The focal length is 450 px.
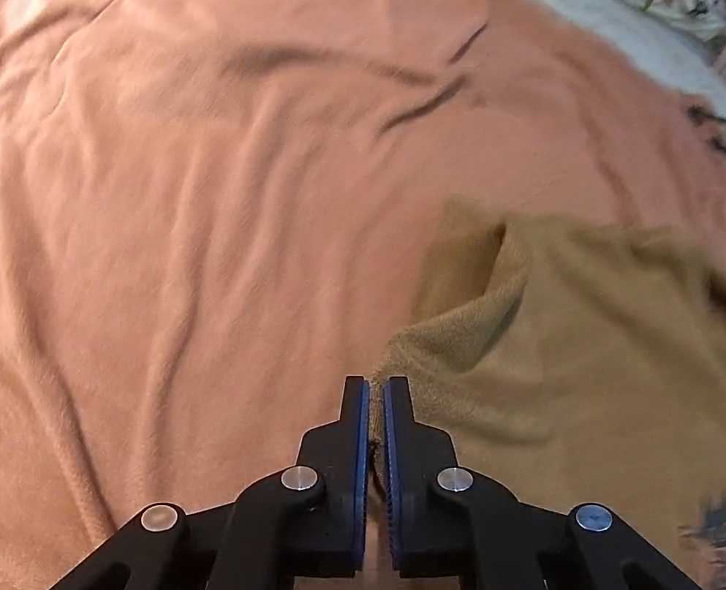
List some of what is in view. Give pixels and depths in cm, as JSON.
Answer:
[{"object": "salmon bedspread", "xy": [112, 131], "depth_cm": 19.1}]

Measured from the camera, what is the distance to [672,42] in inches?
34.20

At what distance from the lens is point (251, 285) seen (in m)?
0.180

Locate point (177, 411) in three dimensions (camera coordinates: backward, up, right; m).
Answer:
(-0.148, -0.042, -0.067)

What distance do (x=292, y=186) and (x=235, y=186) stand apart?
1.10 inches

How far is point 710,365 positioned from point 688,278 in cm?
6.4

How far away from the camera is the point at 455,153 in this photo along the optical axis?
252 millimetres

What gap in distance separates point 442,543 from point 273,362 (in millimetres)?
113

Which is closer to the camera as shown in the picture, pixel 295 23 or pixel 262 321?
pixel 262 321

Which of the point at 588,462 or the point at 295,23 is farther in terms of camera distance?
the point at 295,23

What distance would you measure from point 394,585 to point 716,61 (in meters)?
1.587

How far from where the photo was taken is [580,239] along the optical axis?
24.3cm

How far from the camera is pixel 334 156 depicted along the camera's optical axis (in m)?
0.223

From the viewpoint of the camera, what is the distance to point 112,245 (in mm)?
170

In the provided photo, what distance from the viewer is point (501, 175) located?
25.7 centimetres

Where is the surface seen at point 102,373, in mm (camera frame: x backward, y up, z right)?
(-146, -30, -97)

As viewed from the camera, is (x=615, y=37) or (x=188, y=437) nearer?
(x=188, y=437)

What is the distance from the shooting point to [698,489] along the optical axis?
0.190 m
